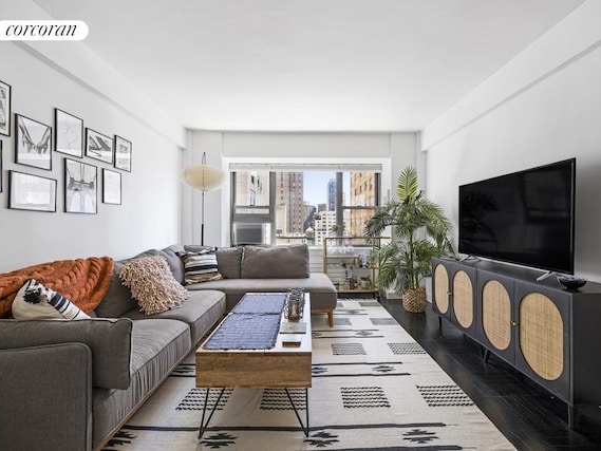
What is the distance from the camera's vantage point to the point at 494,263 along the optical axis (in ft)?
10.2

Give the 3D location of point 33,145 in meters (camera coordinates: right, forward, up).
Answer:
(-1.71, 2.31, 0.51)

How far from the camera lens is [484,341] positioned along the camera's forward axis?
268cm

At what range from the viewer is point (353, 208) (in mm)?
5826

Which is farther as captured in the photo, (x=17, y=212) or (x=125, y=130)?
(x=125, y=130)

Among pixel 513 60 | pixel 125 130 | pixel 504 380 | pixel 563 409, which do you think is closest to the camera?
pixel 563 409

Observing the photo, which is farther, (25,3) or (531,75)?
(531,75)

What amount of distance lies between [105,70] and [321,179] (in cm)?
353

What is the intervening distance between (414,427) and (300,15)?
102 inches

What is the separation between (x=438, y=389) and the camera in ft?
7.55

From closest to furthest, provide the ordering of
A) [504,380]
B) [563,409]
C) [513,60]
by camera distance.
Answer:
[563,409], [504,380], [513,60]

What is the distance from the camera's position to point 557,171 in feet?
6.99

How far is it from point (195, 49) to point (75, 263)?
182 centimetres

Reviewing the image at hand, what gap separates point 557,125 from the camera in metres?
2.47

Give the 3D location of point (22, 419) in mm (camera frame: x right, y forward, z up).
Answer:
(-1136, 1476, -796)

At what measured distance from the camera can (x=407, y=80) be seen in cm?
332

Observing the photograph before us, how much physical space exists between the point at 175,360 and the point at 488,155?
326 cm

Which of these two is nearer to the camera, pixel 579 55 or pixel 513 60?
pixel 579 55

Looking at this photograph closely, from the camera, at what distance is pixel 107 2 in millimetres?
2237

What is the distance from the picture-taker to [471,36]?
253cm

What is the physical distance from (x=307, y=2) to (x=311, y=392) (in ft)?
8.14

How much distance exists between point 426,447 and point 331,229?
3972 millimetres

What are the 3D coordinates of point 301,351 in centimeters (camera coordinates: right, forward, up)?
(1, 181, -65)
